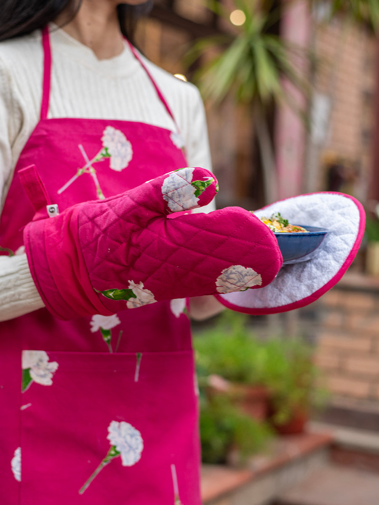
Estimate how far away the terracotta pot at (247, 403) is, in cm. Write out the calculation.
Edge pixels: (230, 395), (269, 395)
Physical size ~ 18.1 cm
Size in the image = 269 - 230 = 39 px
Focal length ~ 570 px
Distance from the camera = focal length * physical size / size in the image = 570 * 18.1 / 39 = 264.5 cm
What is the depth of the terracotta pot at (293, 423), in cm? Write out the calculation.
Edge pixels: (280, 435), (308, 413)
Physical size ~ 18.0 cm
Size in the image = sqrt((308 - 280)**2 + (435 - 413)**2) = 36 px
Distance from the camera = focal length * physical size / size in the image = 570 * 18.0 / 36 = 285.0 cm
